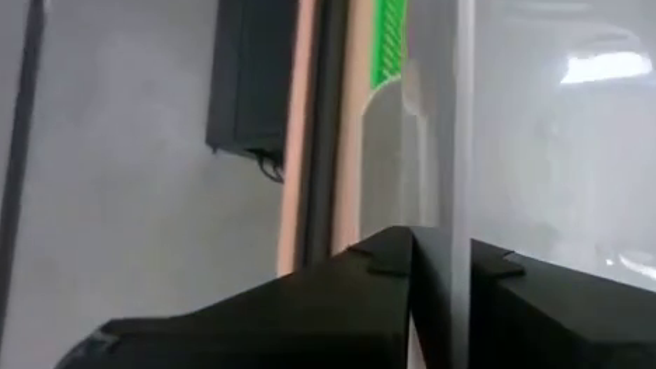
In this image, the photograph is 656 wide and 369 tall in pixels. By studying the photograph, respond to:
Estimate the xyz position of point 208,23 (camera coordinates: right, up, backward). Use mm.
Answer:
(-349, 476, -1361)

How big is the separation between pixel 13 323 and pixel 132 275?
14.23 inches

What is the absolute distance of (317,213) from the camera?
30.5 cm

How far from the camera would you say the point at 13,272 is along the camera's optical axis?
4.574 ft

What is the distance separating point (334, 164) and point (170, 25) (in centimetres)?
125.7

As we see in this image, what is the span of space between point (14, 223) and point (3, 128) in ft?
0.972

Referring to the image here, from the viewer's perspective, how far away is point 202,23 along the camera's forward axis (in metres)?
1.364

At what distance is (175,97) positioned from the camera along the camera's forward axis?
1.355 metres

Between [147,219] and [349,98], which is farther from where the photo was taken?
[147,219]

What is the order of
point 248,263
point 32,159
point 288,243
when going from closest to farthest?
point 288,243, point 248,263, point 32,159

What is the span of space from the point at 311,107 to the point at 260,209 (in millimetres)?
960

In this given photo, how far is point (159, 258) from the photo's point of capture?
4.332 feet

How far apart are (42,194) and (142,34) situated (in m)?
0.552

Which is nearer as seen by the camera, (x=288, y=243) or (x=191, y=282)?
(x=288, y=243)

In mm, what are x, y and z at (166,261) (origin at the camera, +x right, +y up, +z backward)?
(-444, -213, -1315)

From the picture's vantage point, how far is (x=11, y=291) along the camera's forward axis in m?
1.384

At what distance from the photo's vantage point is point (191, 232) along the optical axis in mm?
1310

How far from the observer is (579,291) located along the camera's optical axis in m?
0.054

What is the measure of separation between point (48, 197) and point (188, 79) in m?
0.537

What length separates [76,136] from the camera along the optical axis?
1415 mm

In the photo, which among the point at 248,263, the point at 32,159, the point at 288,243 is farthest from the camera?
the point at 32,159

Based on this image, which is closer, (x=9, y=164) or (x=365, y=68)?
(x=365, y=68)

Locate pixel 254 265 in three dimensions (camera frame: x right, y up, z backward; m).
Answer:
(-0.193, -0.217, -1.249)
